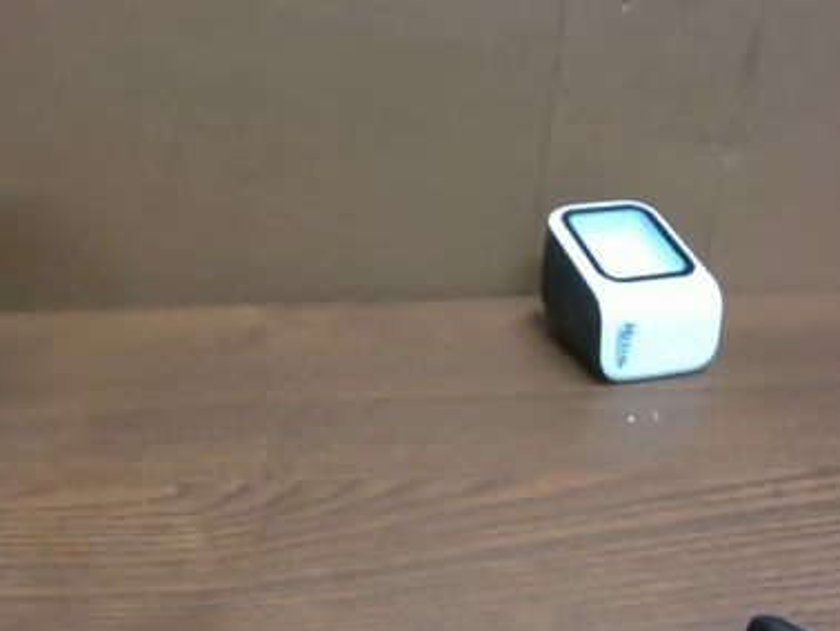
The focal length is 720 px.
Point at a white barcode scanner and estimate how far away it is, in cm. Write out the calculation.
Location: (632, 289)
Opposite edges: (541, 291), (721, 291)
Size in pixels = 721 − 541 = 180 px
Real size ≈ 12.4 cm
Depth = focal length × real size / size in pixels = 720 × 12.4 / 180 = 49.6 cm
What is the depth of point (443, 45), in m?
0.541
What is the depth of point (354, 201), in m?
0.602
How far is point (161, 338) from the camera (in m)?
0.578
